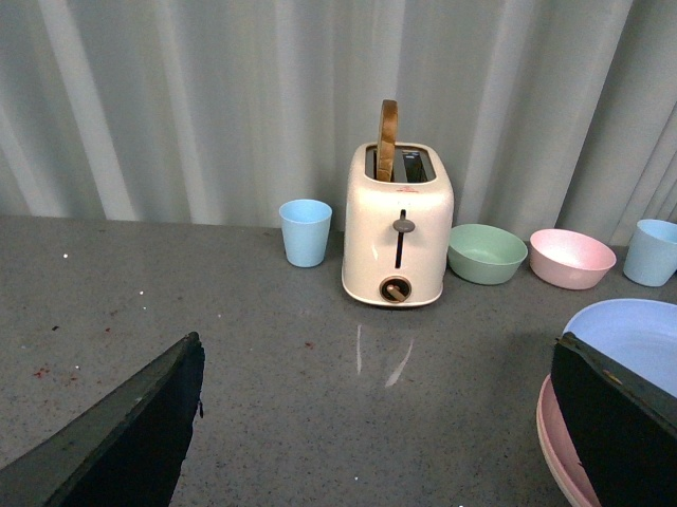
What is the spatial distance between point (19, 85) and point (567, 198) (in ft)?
3.000

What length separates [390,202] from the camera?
48.4 centimetres

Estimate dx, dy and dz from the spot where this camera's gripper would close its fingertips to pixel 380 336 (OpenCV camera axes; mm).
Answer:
(44, 74, 421)

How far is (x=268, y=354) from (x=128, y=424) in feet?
1.422

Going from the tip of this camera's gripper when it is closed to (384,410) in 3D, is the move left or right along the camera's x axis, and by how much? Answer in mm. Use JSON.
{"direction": "right", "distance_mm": 38}

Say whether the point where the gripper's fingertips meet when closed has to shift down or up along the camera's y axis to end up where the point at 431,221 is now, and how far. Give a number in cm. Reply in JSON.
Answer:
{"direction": "up", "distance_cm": 6.6}

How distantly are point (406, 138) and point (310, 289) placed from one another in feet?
0.971

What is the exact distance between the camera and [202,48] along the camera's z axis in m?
0.609

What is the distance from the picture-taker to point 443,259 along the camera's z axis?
53.6cm

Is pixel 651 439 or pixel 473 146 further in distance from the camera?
pixel 473 146

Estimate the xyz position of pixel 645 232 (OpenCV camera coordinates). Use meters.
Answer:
(0.452, -0.039, 0.613)

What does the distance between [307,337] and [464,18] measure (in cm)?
48.8

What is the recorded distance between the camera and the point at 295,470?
36.7 centimetres

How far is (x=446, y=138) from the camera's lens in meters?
0.683

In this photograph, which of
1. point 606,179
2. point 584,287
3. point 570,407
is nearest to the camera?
point 570,407

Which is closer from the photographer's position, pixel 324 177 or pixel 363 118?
pixel 363 118

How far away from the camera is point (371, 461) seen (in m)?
0.377

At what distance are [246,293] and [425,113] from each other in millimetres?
396

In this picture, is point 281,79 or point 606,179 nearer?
point 281,79

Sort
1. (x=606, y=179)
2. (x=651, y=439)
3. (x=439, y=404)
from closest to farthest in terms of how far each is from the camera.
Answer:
1. (x=651, y=439)
2. (x=439, y=404)
3. (x=606, y=179)

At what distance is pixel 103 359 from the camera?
1.560 feet

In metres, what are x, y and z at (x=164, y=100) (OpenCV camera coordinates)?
(-0.275, -0.252, 0.664)

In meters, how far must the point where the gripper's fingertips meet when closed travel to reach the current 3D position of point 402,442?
0.334

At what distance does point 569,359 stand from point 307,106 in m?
0.617

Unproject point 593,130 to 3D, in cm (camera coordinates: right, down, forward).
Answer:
(40.2, -20.3, 65.6)

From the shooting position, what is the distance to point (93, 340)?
501 millimetres

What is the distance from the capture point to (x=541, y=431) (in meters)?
0.378
